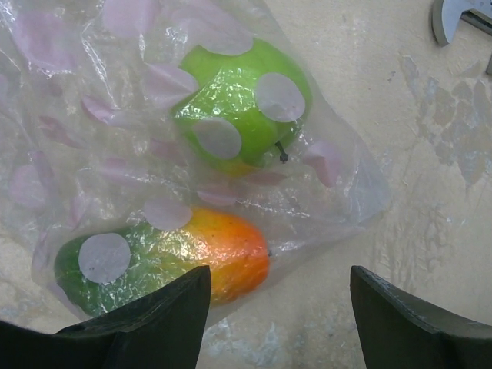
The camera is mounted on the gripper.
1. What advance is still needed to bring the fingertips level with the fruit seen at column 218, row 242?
The fruit seen at column 218, row 242 is 3 centimeters ahead.
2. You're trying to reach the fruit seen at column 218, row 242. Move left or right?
The answer is left.
